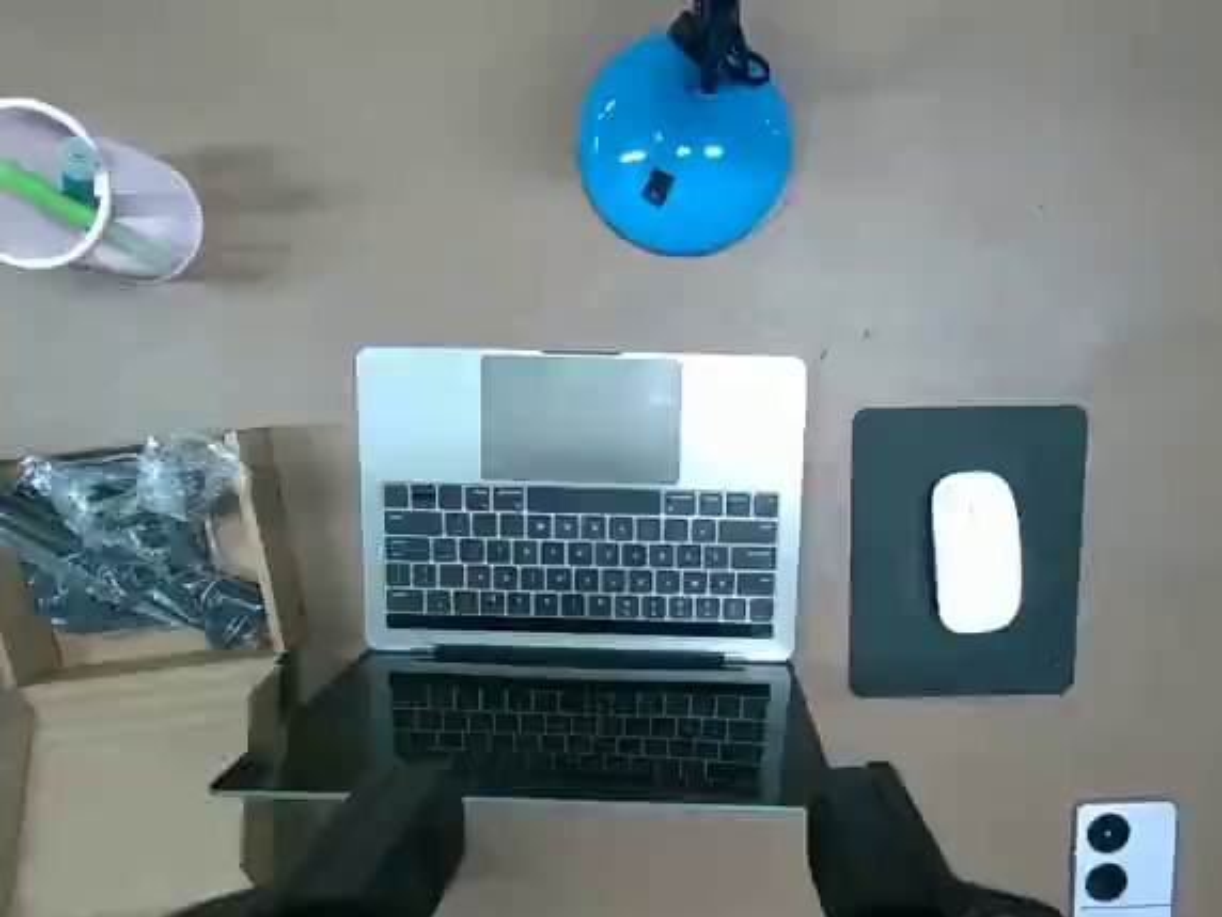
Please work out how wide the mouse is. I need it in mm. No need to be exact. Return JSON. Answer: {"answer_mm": 57}
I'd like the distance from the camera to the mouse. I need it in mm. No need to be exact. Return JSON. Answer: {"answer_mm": 556}
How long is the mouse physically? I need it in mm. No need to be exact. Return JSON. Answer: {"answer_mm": 111}
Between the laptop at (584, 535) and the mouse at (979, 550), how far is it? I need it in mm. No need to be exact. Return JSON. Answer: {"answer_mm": 269}
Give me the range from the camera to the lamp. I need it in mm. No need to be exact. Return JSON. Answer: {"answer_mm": 537}
